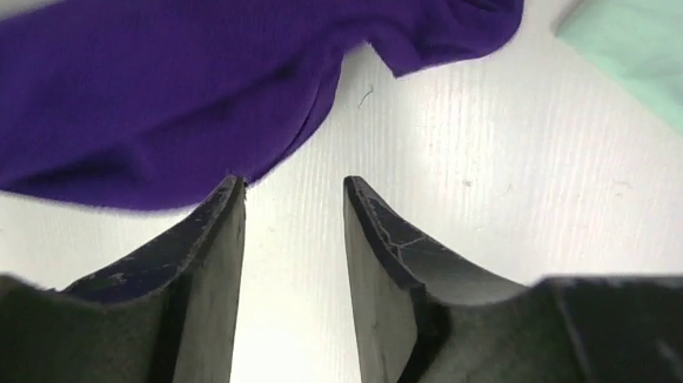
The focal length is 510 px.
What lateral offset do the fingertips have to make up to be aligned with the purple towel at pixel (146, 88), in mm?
89 to the left
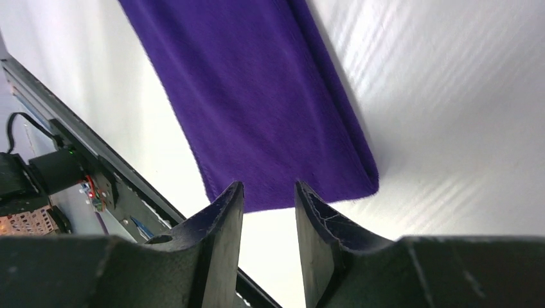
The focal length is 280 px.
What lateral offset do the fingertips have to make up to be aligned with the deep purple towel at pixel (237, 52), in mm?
20 to the left
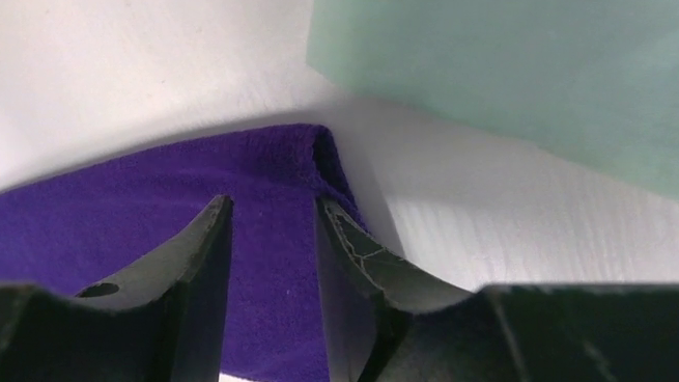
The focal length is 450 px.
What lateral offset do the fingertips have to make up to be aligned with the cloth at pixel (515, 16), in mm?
50 to the right
